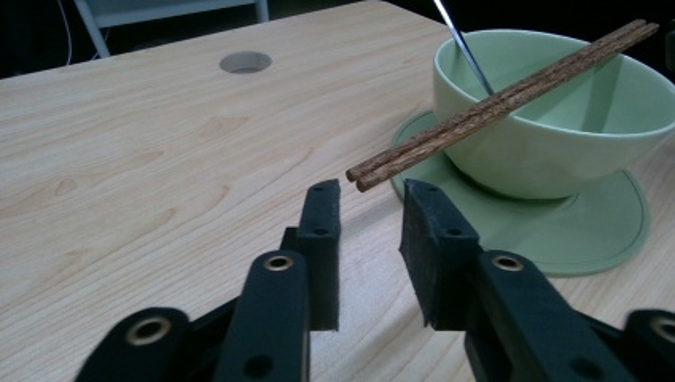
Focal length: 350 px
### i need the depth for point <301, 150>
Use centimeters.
about 24.3 centimeters

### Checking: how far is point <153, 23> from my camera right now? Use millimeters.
about 1850 millimeters

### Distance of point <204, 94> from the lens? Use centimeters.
about 29.4 centimeters

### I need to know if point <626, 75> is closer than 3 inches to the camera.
nope

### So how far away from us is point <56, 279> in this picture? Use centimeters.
about 16.7 centimeters

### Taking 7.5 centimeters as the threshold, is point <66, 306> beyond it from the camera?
yep

